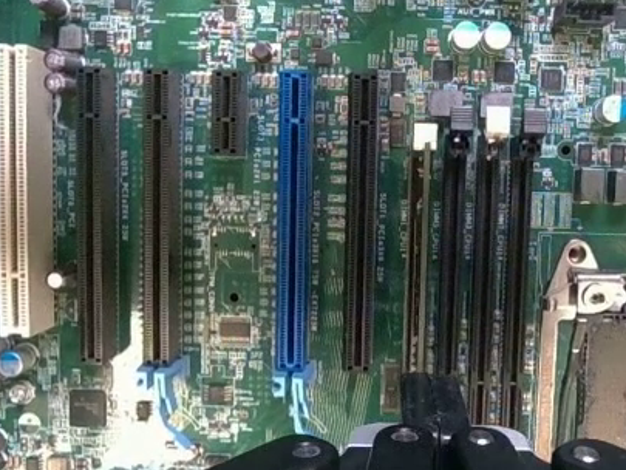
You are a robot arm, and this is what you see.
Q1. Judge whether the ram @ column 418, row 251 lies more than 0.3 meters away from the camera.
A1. no

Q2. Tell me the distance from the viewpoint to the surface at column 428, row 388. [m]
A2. 0.14

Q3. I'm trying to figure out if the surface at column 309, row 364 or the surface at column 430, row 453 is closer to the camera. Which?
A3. surface at column 430, row 453

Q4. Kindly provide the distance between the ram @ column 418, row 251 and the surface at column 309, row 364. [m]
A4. 0.05

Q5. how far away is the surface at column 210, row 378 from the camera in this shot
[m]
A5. 0.20

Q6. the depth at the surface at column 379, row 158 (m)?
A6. 0.19

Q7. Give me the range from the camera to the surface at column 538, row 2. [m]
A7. 0.18

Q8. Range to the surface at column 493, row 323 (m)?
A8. 0.18

